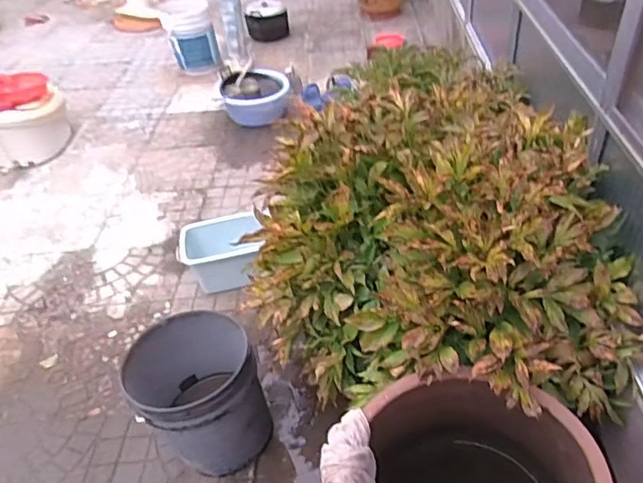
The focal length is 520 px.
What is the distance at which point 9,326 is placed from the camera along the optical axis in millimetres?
1945

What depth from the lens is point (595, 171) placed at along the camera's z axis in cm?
124.5

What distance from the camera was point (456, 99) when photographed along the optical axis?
4.780 ft

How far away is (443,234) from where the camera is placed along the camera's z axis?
1089 mm

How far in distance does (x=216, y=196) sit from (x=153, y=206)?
260 millimetres

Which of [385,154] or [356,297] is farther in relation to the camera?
[385,154]

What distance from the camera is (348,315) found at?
1262mm

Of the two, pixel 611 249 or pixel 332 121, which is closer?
pixel 611 249

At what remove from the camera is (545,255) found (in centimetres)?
105.5

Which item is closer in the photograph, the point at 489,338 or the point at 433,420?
the point at 489,338

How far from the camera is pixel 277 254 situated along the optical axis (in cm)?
132.0

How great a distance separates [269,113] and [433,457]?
6.135 ft

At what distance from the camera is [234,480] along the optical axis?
4.485 ft

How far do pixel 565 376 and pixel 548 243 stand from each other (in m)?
0.294

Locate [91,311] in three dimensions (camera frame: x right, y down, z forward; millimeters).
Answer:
(-798, 255, 1954)

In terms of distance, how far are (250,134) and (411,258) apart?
1.724 m

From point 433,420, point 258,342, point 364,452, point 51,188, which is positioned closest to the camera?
point 364,452

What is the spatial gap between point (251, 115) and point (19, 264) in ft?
3.899

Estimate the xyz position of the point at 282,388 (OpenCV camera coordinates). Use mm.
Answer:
(-111, 437, 1539)

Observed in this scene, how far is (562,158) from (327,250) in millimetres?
628

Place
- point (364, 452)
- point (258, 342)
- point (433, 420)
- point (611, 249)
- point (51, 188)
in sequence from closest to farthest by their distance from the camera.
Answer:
point (364, 452)
point (611, 249)
point (433, 420)
point (258, 342)
point (51, 188)

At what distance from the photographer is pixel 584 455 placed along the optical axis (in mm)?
902

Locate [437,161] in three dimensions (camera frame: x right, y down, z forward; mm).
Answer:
(273, -184, 1211)
